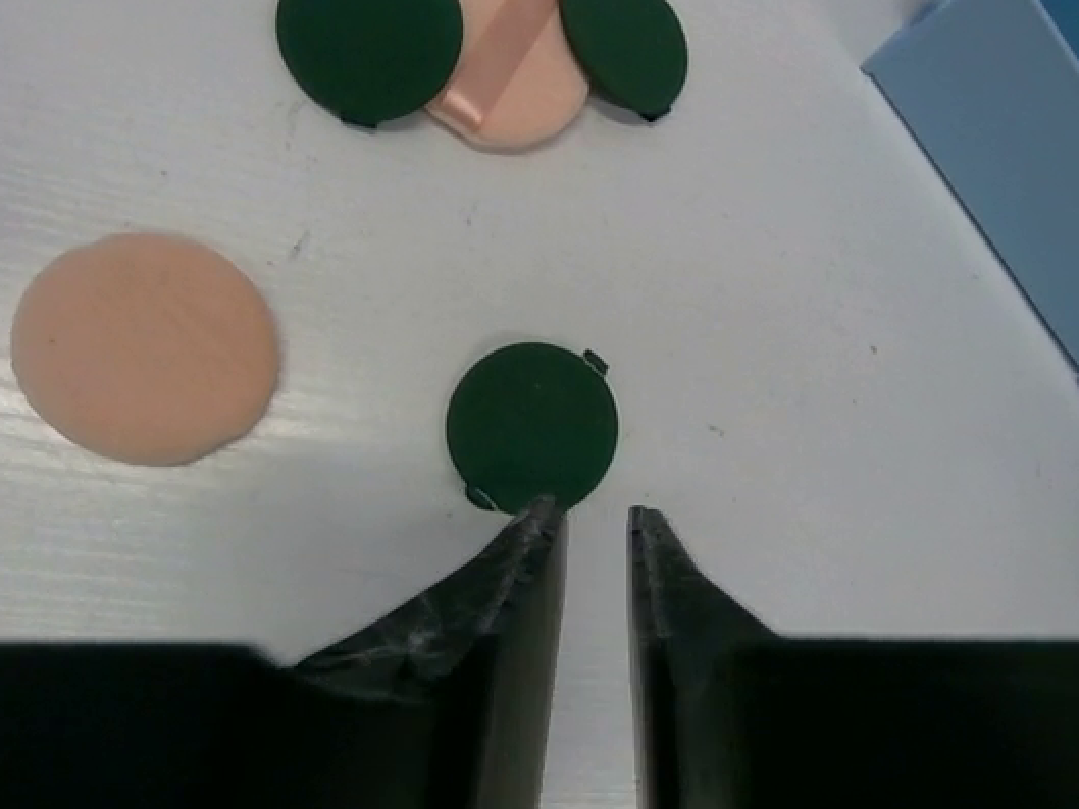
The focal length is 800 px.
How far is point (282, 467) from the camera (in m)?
0.219
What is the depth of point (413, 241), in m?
0.237
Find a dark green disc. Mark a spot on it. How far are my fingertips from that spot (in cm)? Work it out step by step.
Where the fingertips would meet: pixel (591, 521), depth ≈ 14.9 cm
Dark green disc: pixel (531, 412), depth ≈ 24.2 cm
Forward = object depth - fingertip depth = 24.2 - 14.9 = 9.3 cm
Right of the fingertips ≈ -2.2 cm
Down from the fingertips ≈ -2.2 cm
Total distance = sqrt(forward^2 + right^2 + down^2) = sqrt(9.3^2 + (-2.2)^2 + (-2.2)^2) = 9.8 cm
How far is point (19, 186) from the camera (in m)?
0.198
